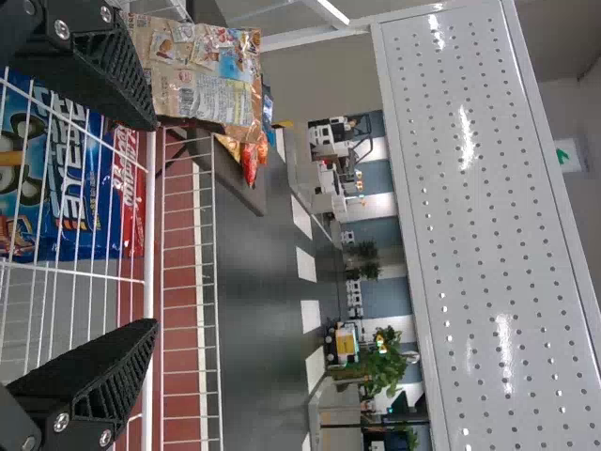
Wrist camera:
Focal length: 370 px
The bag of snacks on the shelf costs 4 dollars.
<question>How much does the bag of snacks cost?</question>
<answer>The bag of snacks costs 4 dollars.</answer>
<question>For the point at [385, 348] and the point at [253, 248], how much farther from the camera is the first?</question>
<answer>roughly 10.8 feet</answer>
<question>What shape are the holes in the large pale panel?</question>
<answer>The holes are round.</answer>
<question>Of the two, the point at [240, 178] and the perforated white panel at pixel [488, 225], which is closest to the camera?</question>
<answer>the perforated white panel at pixel [488, 225]</answer>
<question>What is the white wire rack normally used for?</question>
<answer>It is normally used for holding and displaying goods.</answer>
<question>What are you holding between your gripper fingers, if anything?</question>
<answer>Nothing</answer>
